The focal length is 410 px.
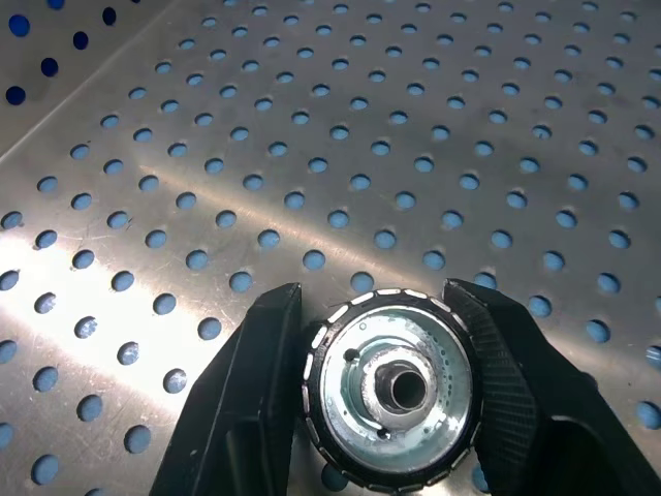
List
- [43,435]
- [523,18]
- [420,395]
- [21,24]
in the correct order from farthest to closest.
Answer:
[523,18] → [21,24] → [43,435] → [420,395]

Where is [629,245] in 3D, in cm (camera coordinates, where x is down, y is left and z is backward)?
(-0.1, -9.2, -12.1)

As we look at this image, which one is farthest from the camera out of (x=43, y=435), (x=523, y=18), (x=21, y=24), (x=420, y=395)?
(x=523, y=18)

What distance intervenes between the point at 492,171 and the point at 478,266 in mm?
36

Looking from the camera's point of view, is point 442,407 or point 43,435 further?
point 43,435

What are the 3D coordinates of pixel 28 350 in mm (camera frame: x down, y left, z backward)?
(27, 79, -107)

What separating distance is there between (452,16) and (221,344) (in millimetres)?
164

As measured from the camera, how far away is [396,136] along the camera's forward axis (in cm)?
14.0

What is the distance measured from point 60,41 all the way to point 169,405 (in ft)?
0.423

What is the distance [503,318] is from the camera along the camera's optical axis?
0.076 metres

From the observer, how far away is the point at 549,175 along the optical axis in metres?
0.133

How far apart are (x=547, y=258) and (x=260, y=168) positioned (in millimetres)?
94

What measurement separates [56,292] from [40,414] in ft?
0.108

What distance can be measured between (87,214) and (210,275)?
0.047 m

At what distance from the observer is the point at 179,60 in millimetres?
159

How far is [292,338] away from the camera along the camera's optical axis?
8.5 centimetres

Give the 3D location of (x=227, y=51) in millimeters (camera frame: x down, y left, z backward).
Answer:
(-79, 39, -161)

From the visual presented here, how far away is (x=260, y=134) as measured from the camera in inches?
5.57

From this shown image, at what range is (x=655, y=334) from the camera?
10.9cm

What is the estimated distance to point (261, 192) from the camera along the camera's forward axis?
0.131m

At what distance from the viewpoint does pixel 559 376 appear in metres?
0.062

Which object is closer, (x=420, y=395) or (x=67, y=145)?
(x=420, y=395)

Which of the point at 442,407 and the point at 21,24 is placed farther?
the point at 21,24
